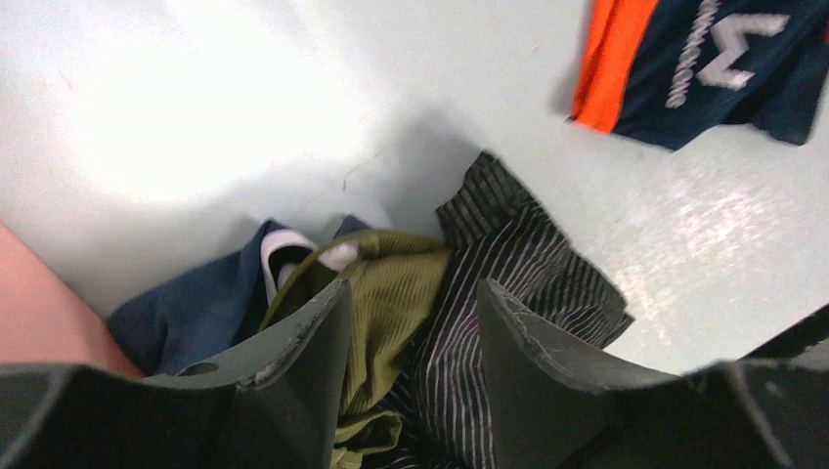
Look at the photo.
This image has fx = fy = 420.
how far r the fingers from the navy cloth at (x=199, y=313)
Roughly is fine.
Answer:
I estimate 11 centimetres.
